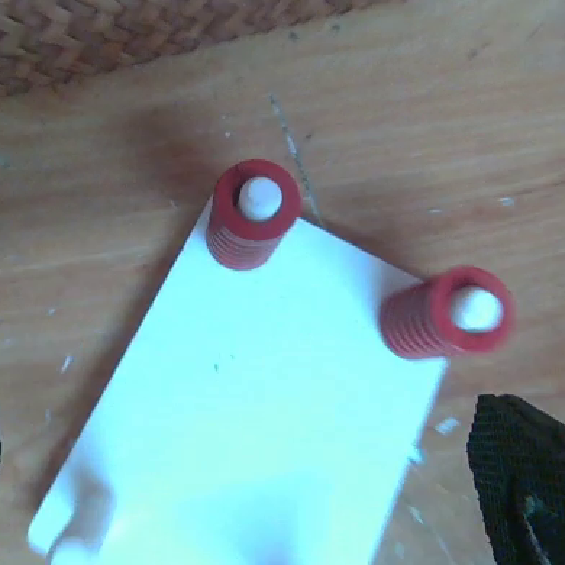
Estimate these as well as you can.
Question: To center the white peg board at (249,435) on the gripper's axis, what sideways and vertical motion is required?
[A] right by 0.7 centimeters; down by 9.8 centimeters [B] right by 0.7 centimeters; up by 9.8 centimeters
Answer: [A] right by 0.7 centimeters; down by 9.8 centimeters

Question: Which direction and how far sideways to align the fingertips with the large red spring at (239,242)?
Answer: right by 0.2 centimeters

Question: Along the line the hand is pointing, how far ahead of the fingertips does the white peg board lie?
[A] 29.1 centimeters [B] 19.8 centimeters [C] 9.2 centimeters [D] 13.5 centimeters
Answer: [C] 9.2 centimeters

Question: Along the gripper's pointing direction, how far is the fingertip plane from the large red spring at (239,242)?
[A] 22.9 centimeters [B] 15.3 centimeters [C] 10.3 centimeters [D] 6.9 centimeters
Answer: [C] 10.3 centimeters

